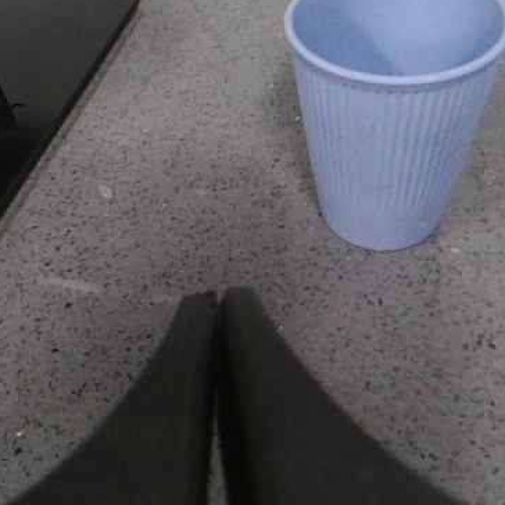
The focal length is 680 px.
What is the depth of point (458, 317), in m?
0.280
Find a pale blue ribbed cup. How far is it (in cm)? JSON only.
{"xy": [398, 40], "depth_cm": 29.0}
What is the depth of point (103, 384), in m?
0.273
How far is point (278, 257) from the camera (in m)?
0.312
